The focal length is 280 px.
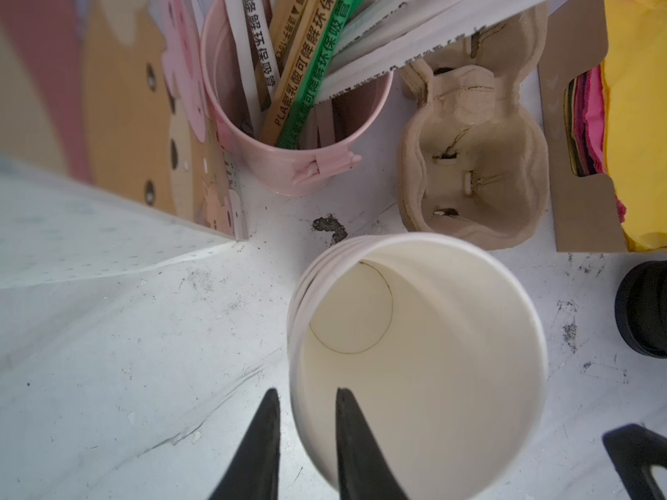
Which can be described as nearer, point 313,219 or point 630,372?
point 313,219

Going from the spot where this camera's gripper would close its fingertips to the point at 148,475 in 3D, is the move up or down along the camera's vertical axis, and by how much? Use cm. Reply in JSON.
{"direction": "down", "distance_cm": 12.9}

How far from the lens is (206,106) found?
0.422 feet

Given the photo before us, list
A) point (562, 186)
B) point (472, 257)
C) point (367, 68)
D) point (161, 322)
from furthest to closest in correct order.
1. point (562, 186)
2. point (161, 322)
3. point (367, 68)
4. point (472, 257)

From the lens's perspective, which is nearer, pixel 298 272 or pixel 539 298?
pixel 298 272

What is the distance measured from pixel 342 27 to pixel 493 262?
124 millimetres

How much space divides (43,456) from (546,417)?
45.0cm

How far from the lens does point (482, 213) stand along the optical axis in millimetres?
248

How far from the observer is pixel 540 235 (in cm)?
29.0

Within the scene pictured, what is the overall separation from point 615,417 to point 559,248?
0.168 metres

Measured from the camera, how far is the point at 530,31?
0.702ft

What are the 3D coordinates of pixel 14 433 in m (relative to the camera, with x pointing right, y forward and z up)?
(-0.262, 0.210, -0.141)

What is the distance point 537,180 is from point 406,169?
99mm

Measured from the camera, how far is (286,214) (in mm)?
247

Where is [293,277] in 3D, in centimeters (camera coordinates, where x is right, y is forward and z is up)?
(-3.7, 24.8, -2.3)

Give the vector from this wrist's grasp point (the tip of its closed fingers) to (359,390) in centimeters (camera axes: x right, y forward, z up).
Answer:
(2.3, 7.3, -2.7)

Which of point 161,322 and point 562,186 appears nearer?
point 161,322

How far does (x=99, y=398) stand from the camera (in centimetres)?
22.1

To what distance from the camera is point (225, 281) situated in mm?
239

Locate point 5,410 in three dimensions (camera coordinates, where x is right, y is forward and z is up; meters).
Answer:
(-0.268, 0.209, -0.123)

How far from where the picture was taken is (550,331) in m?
0.292

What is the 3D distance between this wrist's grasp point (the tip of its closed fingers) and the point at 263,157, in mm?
113

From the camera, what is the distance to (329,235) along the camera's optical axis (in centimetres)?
25.4

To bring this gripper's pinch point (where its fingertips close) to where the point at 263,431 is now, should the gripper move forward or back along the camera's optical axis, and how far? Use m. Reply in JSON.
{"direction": "back", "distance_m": 0.021}

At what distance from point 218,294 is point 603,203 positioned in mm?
326

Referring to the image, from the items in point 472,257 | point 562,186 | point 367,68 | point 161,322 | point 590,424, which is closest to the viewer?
point 472,257

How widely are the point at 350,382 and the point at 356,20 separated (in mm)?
189
